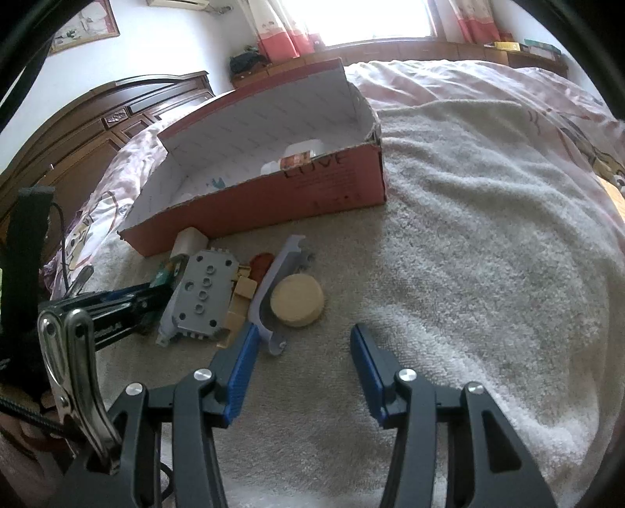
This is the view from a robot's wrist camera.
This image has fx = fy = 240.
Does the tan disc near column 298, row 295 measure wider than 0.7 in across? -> Yes
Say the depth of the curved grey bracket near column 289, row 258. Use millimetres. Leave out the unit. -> 152
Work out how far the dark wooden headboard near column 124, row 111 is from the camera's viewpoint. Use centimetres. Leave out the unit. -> 84.0
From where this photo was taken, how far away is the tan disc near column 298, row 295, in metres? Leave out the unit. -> 0.136
